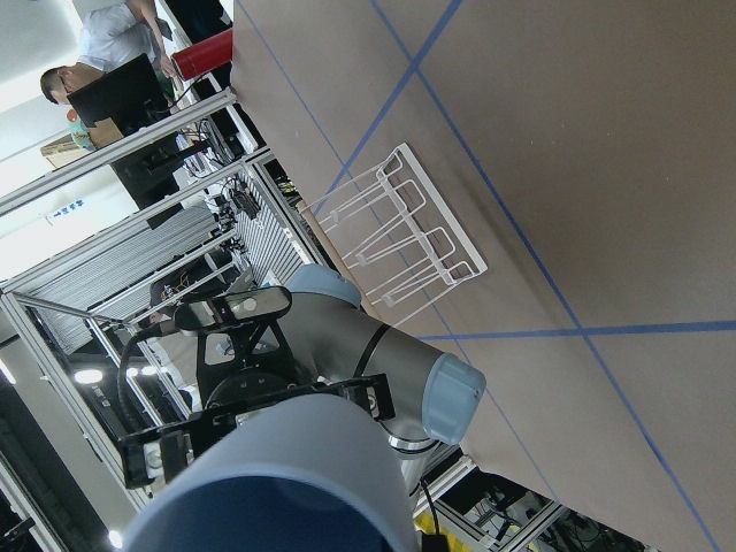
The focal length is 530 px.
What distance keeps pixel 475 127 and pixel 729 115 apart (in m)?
0.291

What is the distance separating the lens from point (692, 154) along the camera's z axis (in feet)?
1.359

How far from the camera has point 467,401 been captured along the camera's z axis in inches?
19.61

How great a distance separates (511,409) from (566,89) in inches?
27.43

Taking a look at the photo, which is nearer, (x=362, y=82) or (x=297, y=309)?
(x=297, y=309)

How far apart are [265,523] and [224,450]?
0.194 feet

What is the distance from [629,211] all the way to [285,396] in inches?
14.40

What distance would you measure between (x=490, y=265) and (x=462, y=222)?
0.075 meters

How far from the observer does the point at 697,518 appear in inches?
27.08

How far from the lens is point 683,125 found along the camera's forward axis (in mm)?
408

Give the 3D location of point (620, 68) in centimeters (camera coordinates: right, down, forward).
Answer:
(20.3, -16.6, 42.6)

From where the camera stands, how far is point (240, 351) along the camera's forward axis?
41.0 cm

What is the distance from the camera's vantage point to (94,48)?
2.576 m

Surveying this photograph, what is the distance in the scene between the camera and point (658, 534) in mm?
798

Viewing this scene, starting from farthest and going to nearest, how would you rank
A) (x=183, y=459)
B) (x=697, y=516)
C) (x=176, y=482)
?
(x=697, y=516), (x=183, y=459), (x=176, y=482)

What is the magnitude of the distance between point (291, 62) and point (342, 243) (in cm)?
47.6

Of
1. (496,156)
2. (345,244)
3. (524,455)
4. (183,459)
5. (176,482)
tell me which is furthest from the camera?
(345,244)

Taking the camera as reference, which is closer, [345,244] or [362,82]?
[362,82]

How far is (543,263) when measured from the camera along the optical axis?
66.6 centimetres

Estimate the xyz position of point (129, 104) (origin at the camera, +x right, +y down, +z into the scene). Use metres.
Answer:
(-0.931, -0.663, 2.065)

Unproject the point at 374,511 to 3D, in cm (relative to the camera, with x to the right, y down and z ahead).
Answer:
(0.1, 5.7, 12.7)

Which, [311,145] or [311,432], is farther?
[311,145]

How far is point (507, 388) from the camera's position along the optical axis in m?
0.978
